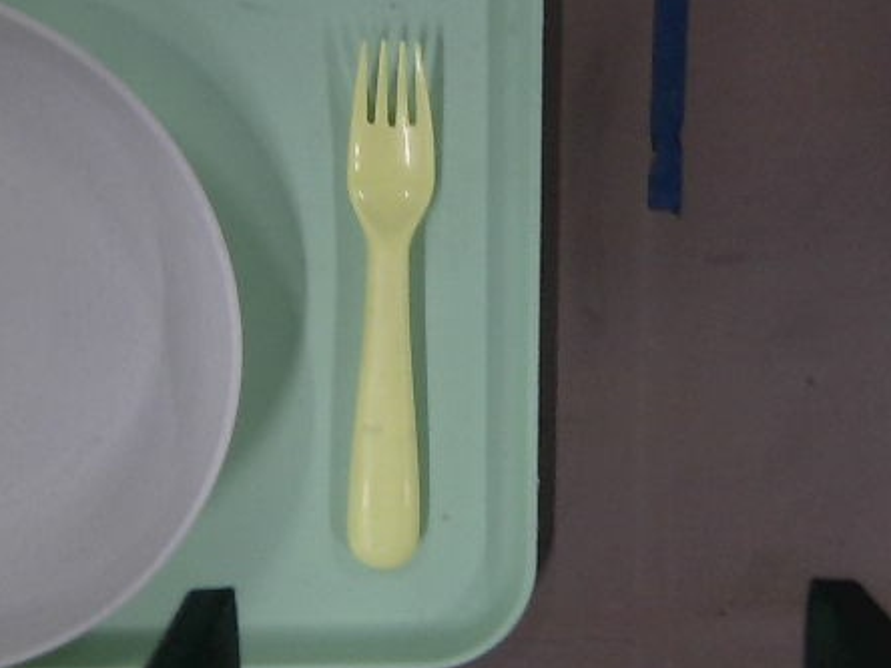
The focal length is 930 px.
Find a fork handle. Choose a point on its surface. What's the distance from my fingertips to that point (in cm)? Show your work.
Where the fingertips would meet: pixel (518, 613), depth ≈ 16.0 cm
Fork handle: pixel (384, 460), depth ≈ 28.2 cm
Ahead = object depth - fingertip depth = 28.2 - 16.0 = 12.2 cm
Right of the fingertips ≈ -3.3 cm
Down from the fingertips ≈ -0.1 cm
Straight-line distance = √(ahead² + right² + down²) = √(12.2² + (-3.3)² + (-0.1)²) = 12.6 cm
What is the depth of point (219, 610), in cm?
13.7
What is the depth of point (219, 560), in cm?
29.0
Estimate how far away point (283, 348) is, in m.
0.28
